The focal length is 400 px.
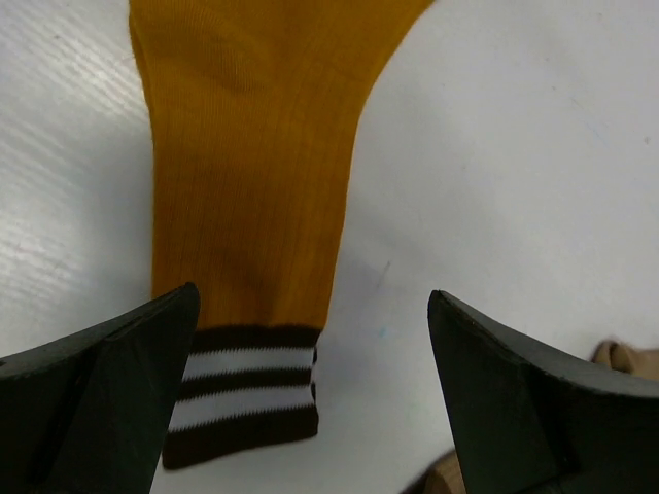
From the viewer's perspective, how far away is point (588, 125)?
237mm

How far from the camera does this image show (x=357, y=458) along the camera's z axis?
228mm

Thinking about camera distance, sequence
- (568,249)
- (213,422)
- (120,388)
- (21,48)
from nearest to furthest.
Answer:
(120,388) < (21,48) < (213,422) < (568,249)

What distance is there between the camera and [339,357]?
0.206 metres

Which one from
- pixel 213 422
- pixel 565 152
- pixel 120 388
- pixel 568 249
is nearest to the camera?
pixel 120 388

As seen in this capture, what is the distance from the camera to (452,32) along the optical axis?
0.188 metres

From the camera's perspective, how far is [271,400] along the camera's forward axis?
187 mm

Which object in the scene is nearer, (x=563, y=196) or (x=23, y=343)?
(x=23, y=343)

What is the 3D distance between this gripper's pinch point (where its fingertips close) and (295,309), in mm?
36

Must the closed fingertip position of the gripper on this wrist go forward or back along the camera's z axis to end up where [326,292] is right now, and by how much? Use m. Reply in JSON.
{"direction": "forward", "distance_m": 0.042}

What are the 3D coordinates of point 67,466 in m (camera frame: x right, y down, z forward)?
(-0.050, 0.042, 0.077)

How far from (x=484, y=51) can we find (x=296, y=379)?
0.606 ft

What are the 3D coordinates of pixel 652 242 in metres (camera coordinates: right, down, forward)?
(0.235, -0.005, 0.288)

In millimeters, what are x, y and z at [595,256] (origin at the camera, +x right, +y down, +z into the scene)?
(180, 5, 268)

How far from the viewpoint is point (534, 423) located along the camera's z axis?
0.072 metres

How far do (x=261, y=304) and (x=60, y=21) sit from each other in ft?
0.405

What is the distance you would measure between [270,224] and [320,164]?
3.4 centimetres

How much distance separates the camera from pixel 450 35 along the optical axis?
7.41 inches

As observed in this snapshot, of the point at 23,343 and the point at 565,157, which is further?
the point at 565,157

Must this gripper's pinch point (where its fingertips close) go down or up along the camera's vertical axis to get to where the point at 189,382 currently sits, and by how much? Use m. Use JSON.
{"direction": "down", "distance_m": 0.039}

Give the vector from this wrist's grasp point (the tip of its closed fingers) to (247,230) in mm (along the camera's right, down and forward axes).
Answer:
(-27, -26, 17)

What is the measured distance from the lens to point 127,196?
0.151 m

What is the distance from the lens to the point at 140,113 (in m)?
0.146

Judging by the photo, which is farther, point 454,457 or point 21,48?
point 454,457

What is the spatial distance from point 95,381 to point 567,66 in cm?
26.1

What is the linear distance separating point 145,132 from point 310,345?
11.5cm

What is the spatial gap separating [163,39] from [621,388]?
0.159 metres
